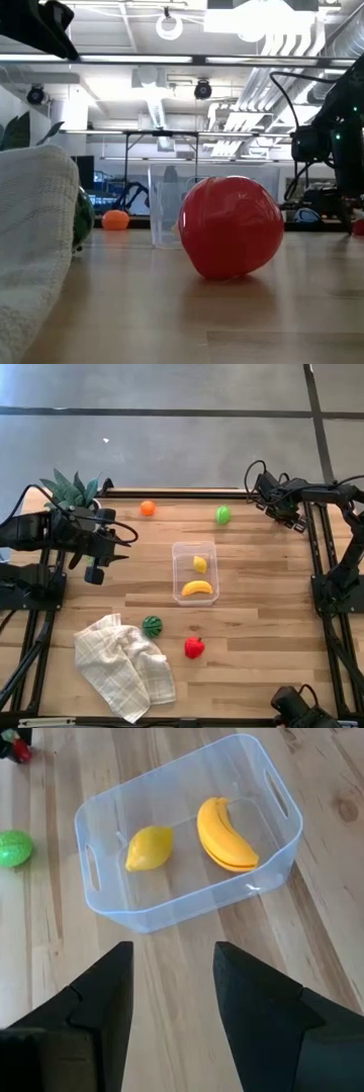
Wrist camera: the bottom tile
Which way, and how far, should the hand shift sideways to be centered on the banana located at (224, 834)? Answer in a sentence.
I need to move sideways to line up with the banana located at (224, 834), and the move is 62 millimeters to the right.
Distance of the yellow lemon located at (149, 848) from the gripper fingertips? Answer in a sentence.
Measured from the fingertips, the yellow lemon located at (149, 848) is 276 millimeters away.
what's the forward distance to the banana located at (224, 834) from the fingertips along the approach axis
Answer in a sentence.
In the pointing direction, the distance still to close between the jaws and the banana located at (224, 834) is 245 millimeters.
